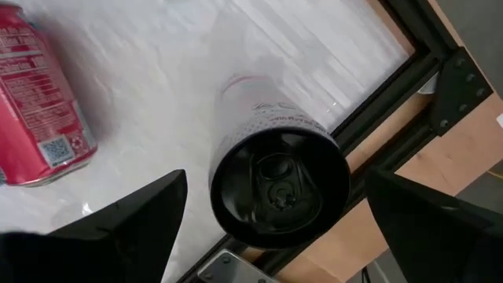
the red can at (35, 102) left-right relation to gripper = Left.
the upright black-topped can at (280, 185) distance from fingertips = 1.2 centimeters.
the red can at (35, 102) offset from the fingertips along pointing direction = 7.7 centimeters.
